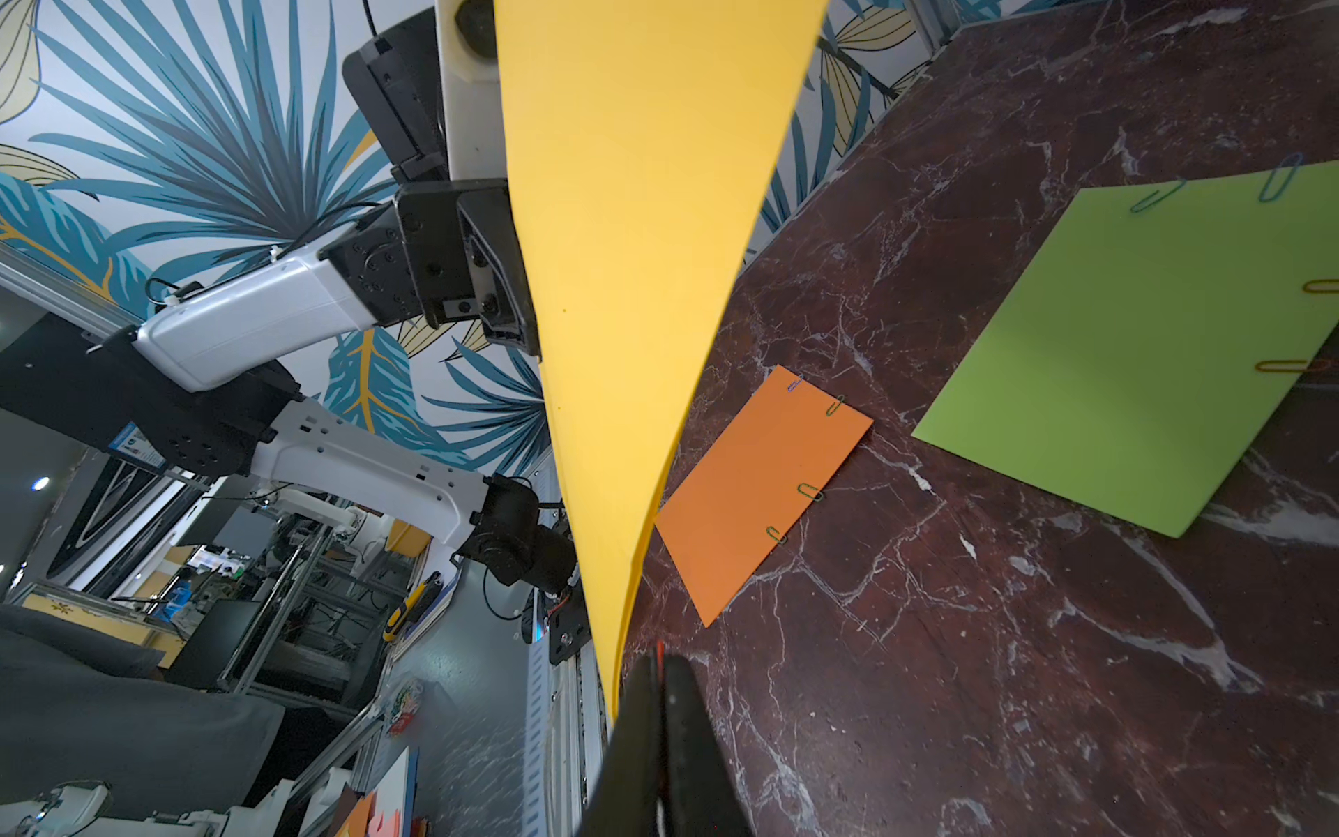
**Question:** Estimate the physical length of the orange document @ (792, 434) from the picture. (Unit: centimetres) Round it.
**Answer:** 21 centimetres.

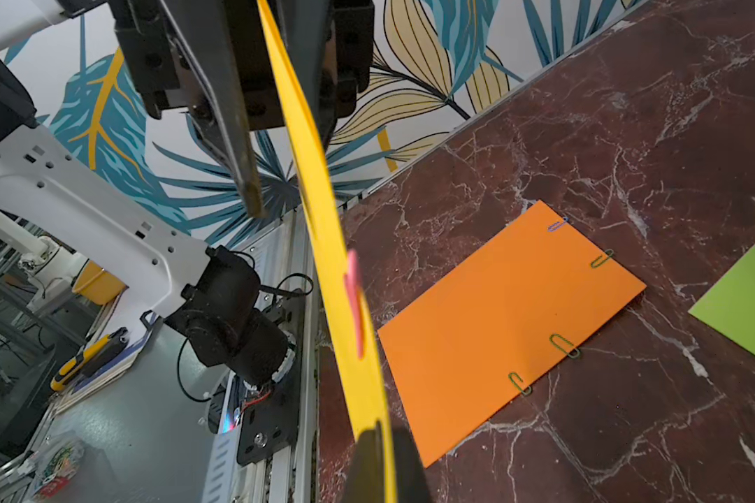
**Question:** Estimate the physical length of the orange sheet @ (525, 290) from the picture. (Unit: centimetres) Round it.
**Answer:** 21 centimetres.

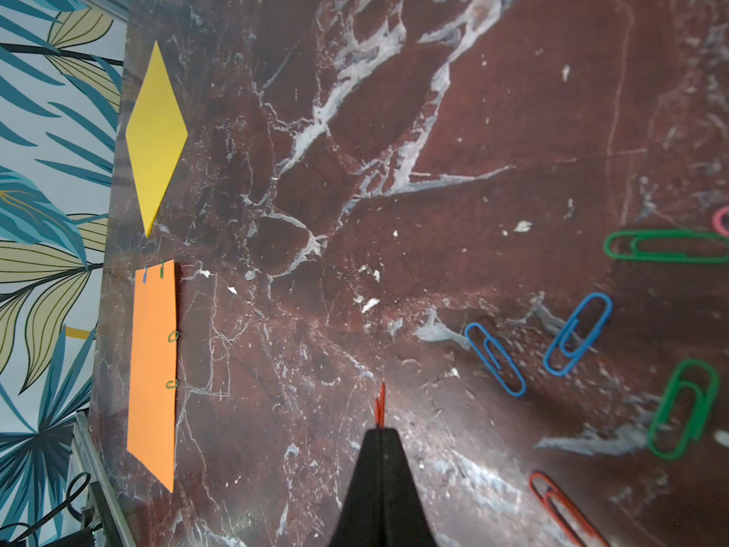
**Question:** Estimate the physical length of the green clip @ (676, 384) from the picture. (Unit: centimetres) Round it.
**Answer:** 3 centimetres.

